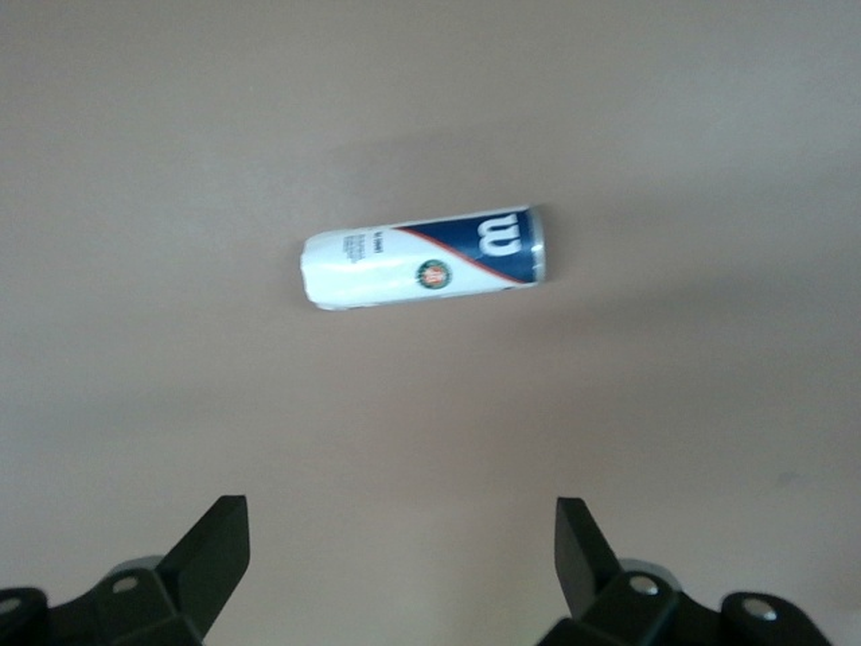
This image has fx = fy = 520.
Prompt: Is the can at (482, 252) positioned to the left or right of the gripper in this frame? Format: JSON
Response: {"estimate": "right"}

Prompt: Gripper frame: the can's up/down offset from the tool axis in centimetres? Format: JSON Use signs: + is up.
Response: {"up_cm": 10.2}

